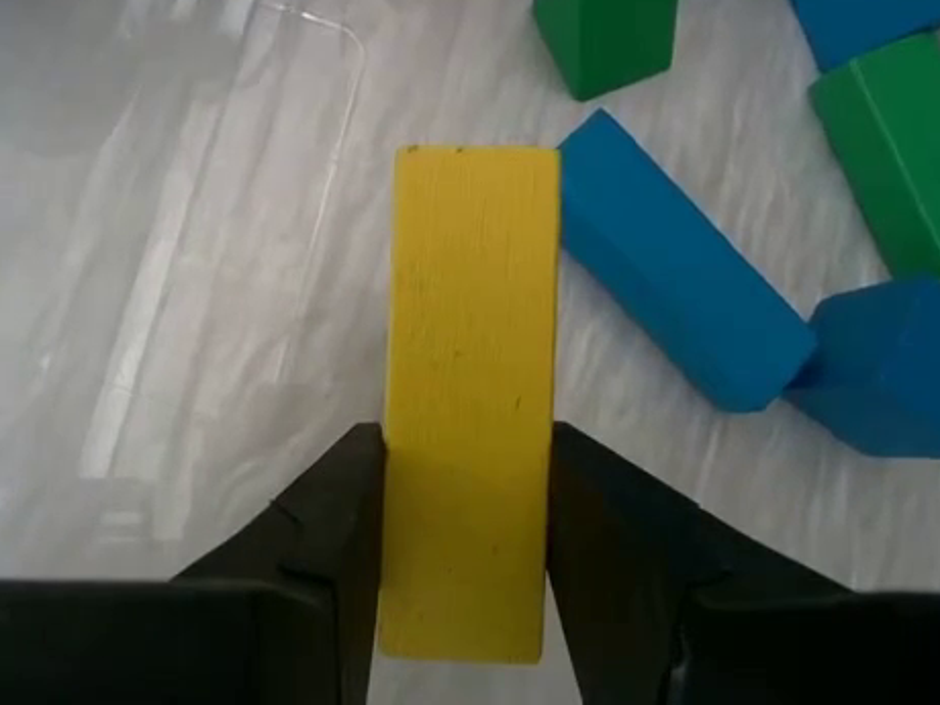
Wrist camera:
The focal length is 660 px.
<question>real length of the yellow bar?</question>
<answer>74mm</answer>
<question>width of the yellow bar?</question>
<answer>24mm</answer>
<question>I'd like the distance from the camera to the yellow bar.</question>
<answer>95mm</answer>
